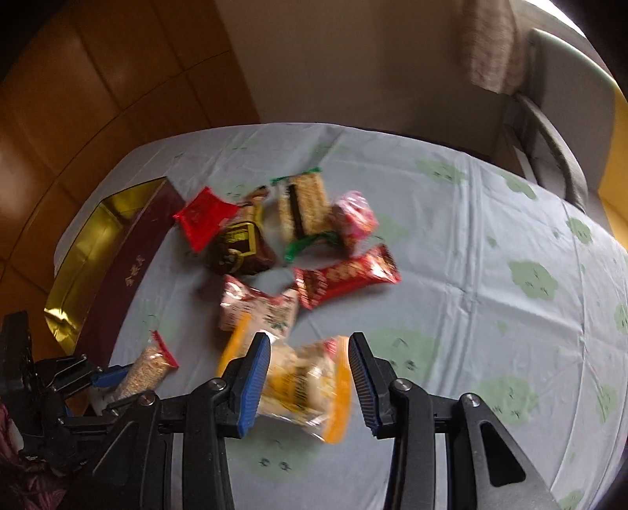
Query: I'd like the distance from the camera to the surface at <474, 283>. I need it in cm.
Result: 17.4 cm.
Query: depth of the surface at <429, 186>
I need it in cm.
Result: 23.5 cm.
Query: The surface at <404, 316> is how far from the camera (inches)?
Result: 6.9 in.
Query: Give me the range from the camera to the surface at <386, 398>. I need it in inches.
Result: 2.6 in.
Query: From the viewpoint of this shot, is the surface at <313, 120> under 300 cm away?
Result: Yes.
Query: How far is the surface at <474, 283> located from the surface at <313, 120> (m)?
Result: 1.388 m.
